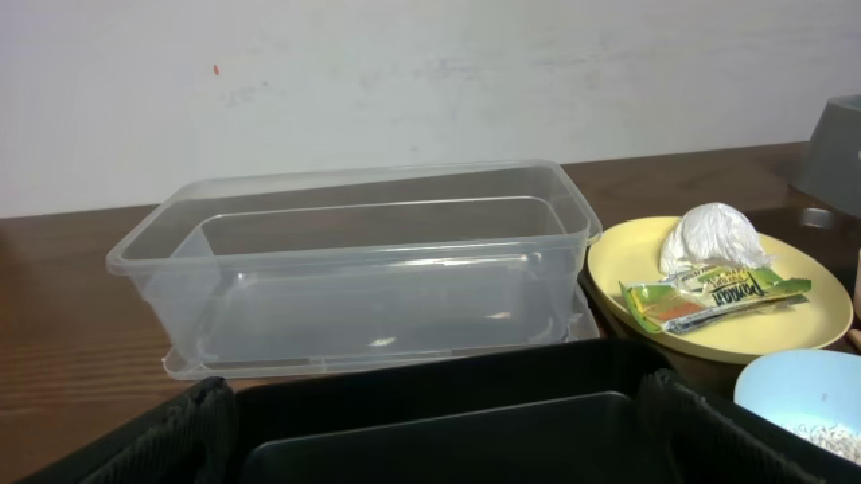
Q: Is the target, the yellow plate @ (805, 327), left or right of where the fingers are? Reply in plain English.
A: Right!
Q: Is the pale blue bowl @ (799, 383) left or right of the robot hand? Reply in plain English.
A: Going by the photo, right.
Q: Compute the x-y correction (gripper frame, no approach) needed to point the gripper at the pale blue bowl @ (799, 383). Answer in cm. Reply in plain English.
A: Move 20.8cm to the right and 10.7cm down.
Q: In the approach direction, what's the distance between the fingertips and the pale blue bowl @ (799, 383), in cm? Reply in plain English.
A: Something like 11.4cm.
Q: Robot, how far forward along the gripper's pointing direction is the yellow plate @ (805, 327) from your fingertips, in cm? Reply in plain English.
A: 18.5cm in the pointing direction.
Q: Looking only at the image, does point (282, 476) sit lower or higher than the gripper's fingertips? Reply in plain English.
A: In the image, point (282, 476) appears lower than the gripper's fingertips.
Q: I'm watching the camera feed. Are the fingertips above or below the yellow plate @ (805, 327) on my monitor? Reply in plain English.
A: The fingertips appear below the yellow plate @ (805, 327) in the frame.
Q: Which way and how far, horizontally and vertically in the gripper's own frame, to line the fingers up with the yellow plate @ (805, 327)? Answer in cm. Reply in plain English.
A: Shift 27.1cm to the right and 12.1cm down.
